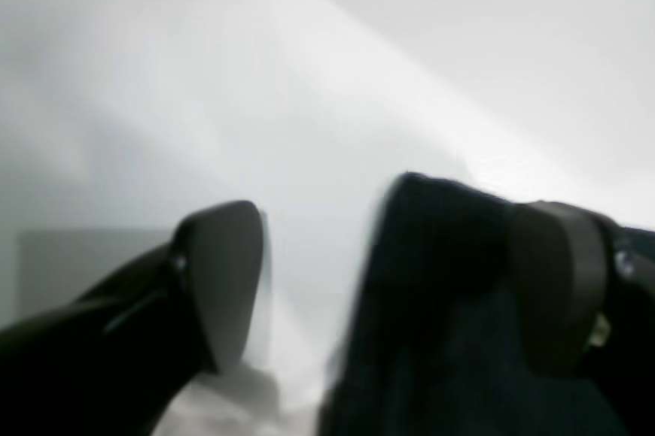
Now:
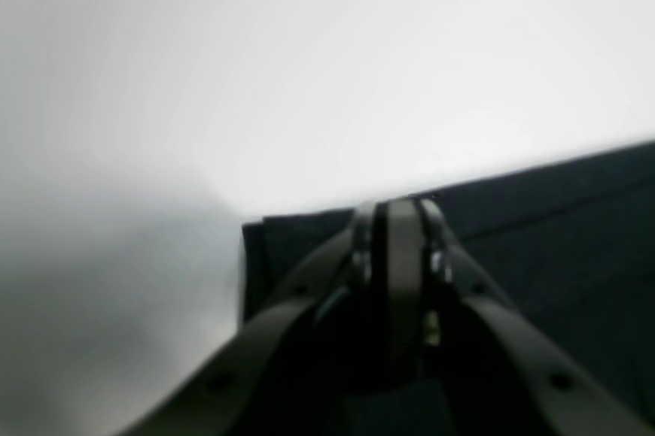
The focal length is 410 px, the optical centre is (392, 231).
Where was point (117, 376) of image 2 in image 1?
out of view
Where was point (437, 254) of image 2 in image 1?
on the gripper
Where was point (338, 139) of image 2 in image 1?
out of view
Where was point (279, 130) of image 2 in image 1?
out of view
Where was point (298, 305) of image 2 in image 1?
on the gripper
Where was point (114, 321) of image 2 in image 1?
out of view
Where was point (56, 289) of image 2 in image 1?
out of view
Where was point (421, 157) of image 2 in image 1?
out of view
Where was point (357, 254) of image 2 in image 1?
on the gripper
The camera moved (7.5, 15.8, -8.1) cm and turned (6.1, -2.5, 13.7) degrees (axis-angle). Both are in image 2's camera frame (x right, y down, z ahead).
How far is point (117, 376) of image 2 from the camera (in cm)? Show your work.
Same point in image 1: out of view, so can't triangulate
Depth ≈ 18.6 cm
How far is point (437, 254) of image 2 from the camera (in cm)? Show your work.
Same point in image 1: it moves with the camera, so can't triangulate
Depth ≈ 9.8 cm
